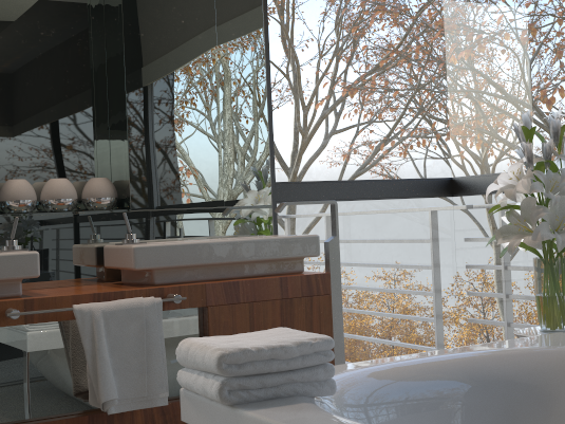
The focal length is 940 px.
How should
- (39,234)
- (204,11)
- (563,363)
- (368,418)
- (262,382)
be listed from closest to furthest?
(262,382) < (368,418) < (563,363) < (39,234) < (204,11)

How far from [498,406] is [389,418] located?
37 cm

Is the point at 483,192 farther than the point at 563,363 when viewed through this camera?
Yes

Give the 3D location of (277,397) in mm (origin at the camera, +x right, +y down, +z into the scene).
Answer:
(-11, 431, 2204)

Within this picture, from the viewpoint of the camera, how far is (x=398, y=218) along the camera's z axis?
6.98 metres

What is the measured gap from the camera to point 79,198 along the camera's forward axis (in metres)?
3.88

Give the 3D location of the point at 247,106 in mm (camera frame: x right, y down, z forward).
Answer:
(-146, -447, 3984)

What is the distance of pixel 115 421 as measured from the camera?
3.22 metres

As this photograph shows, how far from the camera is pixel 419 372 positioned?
8.51ft

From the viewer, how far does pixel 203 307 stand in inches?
135

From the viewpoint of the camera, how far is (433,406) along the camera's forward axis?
101 inches

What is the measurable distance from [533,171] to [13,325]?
1.78 m

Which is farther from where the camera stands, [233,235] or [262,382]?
[233,235]

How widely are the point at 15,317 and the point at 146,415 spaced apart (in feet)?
1.89

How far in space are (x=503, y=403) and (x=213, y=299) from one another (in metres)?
1.18

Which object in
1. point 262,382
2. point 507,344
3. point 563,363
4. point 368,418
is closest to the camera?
point 262,382

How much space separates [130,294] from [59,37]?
1.21 meters

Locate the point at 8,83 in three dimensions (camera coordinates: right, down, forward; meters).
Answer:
(-1.06, -0.50, 3.76)

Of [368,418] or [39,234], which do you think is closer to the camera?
[368,418]

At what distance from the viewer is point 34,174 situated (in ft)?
12.5

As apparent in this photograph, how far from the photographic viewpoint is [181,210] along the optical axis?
3838 mm

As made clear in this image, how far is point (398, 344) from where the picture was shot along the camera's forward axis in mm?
9612

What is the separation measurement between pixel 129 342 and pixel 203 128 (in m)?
1.07
